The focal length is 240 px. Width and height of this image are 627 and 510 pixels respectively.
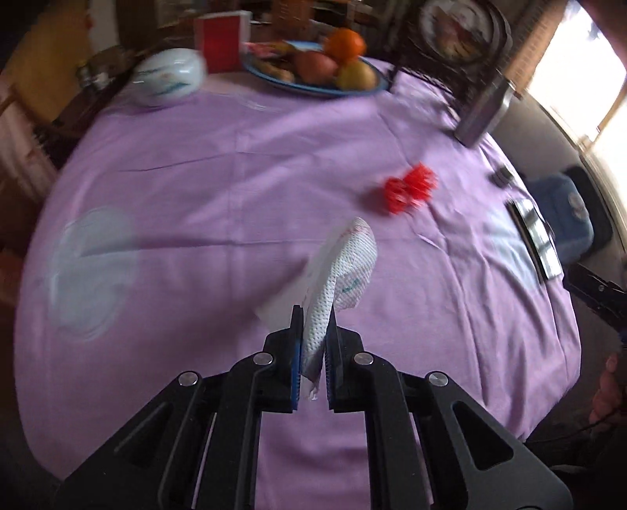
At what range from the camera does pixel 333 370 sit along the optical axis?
0.243 ft

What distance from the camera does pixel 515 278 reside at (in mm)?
265

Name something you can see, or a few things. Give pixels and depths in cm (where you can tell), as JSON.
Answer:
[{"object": "round table", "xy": [204, 204], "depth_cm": 23.1}, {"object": "crumpled red plastic scrap", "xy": [410, 188], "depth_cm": 25.8}, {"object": "lidded white ceramic jar", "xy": [169, 77], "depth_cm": 25.7}, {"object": "red box", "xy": [218, 39]}, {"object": "paper napkin", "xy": [345, 267], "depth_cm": 12.3}]

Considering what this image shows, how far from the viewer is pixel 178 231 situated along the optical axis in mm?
212

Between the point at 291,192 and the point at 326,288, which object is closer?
the point at 326,288

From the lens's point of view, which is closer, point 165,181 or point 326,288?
point 326,288

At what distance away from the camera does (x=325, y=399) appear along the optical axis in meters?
0.170

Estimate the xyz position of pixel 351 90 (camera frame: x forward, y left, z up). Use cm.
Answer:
(37.9, -7.0, 30.3)

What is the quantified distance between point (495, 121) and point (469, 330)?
1.393ft

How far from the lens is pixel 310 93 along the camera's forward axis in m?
0.361

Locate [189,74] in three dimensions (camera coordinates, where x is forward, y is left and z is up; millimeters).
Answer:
(282, 209, 295)

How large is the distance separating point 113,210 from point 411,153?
423 millimetres

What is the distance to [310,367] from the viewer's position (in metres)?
0.093

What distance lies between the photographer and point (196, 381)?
0.062 meters

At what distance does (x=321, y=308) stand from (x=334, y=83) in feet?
1.470

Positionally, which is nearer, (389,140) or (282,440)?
(282,440)

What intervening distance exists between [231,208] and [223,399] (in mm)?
207

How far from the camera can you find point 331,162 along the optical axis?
0.289m
